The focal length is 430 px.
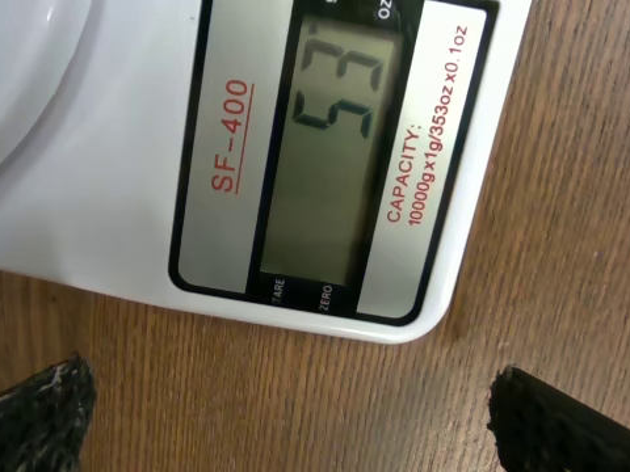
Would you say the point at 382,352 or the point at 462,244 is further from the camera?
the point at 382,352

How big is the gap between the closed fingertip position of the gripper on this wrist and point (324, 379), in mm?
24

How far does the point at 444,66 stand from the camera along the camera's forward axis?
3.32 inches

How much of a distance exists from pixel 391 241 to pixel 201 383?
0.232 feet

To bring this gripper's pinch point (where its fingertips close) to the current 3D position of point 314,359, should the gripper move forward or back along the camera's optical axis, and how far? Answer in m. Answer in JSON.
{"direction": "forward", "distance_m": 0.021}

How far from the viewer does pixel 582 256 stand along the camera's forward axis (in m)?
0.105

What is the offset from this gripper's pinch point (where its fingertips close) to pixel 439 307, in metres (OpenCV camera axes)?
(0.032, -0.018, 0.000)

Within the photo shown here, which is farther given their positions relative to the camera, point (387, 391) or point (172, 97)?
point (387, 391)

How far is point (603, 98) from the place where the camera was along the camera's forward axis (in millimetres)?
97

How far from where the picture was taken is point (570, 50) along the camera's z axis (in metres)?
0.096

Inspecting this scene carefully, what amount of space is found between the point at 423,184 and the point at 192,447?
0.334 ft

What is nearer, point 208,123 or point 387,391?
point 208,123

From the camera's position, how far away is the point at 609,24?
0.094 m

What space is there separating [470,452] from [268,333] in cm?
6.5

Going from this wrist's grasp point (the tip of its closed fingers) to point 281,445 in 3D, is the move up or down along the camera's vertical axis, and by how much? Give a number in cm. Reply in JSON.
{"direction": "down", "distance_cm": 2.7}

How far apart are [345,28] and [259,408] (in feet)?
0.328

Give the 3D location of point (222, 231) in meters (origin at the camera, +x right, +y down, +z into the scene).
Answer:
(-0.020, -0.001, 0.090)

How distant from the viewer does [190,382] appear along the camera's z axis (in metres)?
0.122

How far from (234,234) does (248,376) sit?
50 mm

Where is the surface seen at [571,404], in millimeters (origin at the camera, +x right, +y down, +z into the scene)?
(45, 30, 76)

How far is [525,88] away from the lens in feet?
0.322

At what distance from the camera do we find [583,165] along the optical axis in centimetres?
10.1

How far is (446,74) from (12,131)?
0.275 feet

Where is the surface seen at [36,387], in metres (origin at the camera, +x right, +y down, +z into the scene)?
(-0.050, 0.027, 0.074)

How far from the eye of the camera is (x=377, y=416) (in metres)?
0.118
